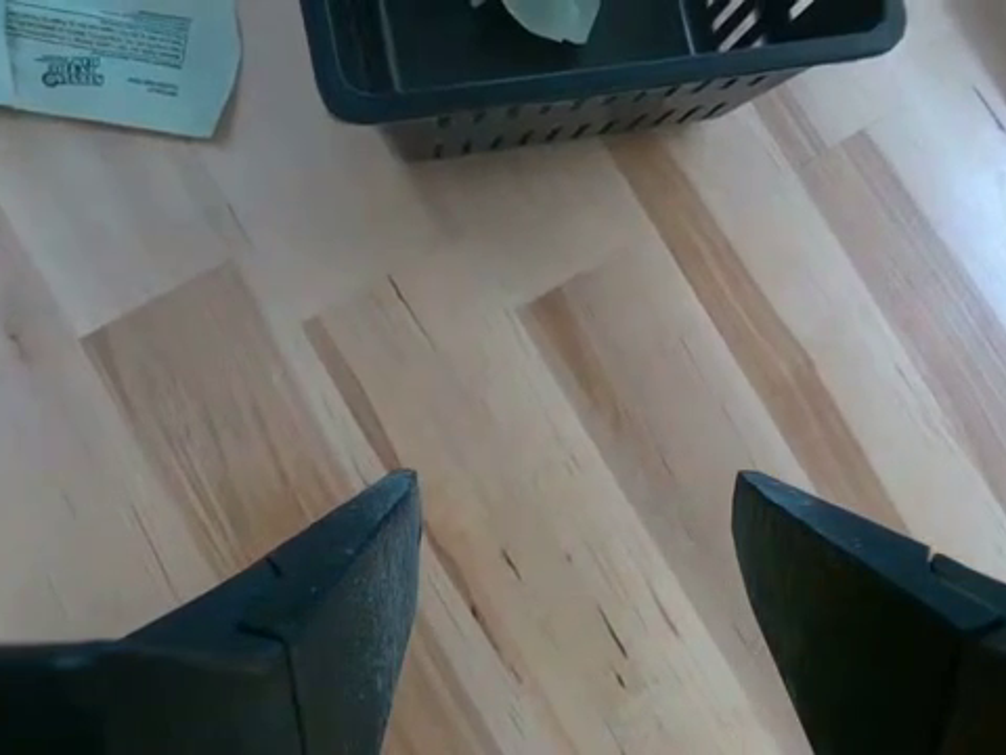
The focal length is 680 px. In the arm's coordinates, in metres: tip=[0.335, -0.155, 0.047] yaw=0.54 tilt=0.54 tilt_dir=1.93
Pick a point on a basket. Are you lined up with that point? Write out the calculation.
Basket: at (575, 95)
Going straight down, the gripper lands at: (541, 494)
Error right in the picture ≈ -0.002 m
Error up in the picture ≈ 0.071 m
Picture right, in the arm's axes = (cos(yaw), sin(yaw)) = (cos(0.54), sin(0.54)) = (0.858, 0.514)
Picture up, in the arm's axes = (-sin(yaw), cos(yaw)) = (-0.514, 0.858)
Move = error right × picture right + error up × picture up = -0.002 × (0.858, 0.514) + 0.071 × (-0.514, 0.858) = (-0.038, 0.060) m
Target = tip + move = (0.335, -0.155) + (-0.038, 0.060) = (0.297, -0.095) m
Length of the move = √((-0.038)² + 0.060²) = 0.071 m
Lined up (within 0.02 m)? 0.071 ≥ 0.02, so no
